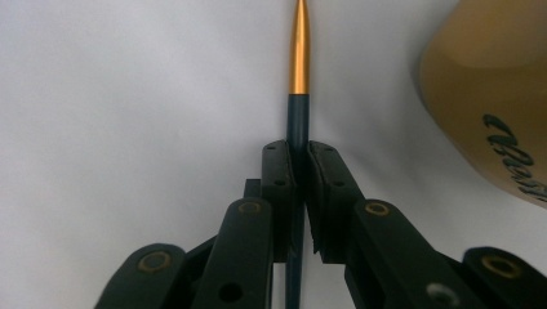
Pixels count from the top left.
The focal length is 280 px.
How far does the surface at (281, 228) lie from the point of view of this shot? about 2.9 in
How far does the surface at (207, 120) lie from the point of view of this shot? about 4.2 in
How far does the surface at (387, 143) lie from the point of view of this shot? about 4.2 in
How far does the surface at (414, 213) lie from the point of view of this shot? about 4.4 in
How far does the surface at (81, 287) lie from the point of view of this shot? about 4.6 in
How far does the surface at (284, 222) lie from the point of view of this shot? about 2.9 in
